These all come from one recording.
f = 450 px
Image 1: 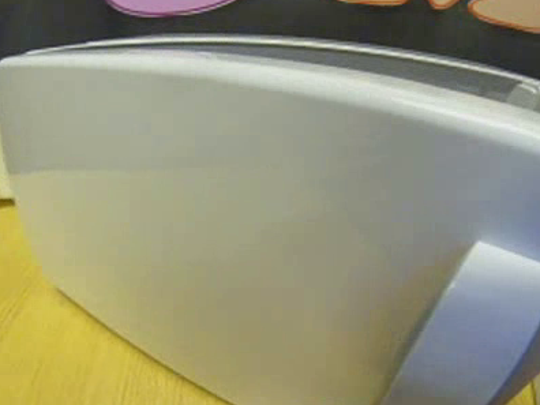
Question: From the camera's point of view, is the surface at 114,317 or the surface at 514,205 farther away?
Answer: The surface at 114,317.

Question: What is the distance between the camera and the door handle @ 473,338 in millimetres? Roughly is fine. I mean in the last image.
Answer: 71mm.

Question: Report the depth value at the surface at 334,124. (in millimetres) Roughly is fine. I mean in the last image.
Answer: 94mm.

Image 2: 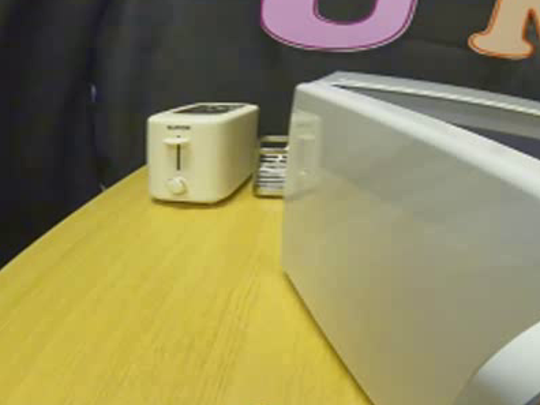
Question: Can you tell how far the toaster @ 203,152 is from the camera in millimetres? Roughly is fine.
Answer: 594mm.

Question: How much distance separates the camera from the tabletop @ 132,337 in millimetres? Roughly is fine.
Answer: 343mm.

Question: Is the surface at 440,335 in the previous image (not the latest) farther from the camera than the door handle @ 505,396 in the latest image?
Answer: Nope.

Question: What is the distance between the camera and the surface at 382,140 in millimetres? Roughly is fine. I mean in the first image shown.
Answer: 89mm.

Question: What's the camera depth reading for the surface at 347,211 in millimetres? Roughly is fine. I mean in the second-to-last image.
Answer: 104mm.

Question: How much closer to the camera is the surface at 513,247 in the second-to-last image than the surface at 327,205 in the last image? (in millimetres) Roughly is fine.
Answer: 208mm.

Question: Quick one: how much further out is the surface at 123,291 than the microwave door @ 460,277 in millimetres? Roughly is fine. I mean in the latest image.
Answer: 247mm.

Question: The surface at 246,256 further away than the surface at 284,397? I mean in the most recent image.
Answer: Yep.

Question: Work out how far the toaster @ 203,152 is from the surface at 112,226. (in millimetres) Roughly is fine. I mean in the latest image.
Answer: 165mm.

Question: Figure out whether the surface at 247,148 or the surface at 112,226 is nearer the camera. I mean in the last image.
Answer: The surface at 112,226.

